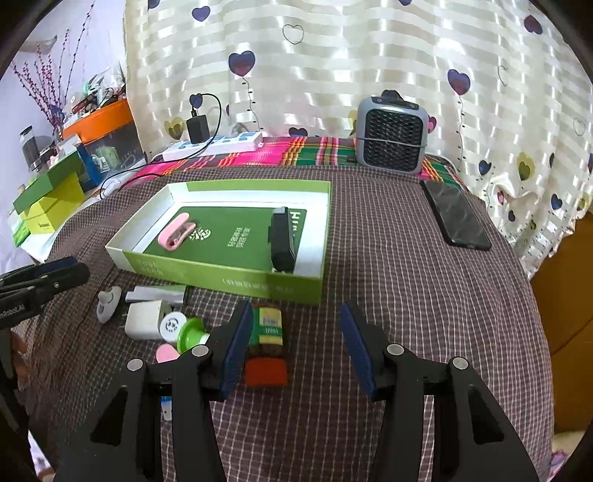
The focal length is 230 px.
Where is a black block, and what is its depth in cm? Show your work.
Pixel: (282, 241)
Edges: (269, 242), (294, 239)
Apparent size = √((294 - 269)² + (242 - 239)²) = 25 px
Actual size ≈ 2.3 cm
Distance from the camera = focal length · actual size / apparent size = 230 · 2.3 / 25 = 21.2 cm
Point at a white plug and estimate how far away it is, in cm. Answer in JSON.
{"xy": [143, 319], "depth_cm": 15.5}
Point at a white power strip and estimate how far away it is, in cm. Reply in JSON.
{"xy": [215, 145], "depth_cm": 45.0}
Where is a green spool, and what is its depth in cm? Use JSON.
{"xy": [191, 334], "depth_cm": 14.1}
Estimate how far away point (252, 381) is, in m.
0.12
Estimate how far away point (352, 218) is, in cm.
26.6
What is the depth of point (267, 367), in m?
0.12
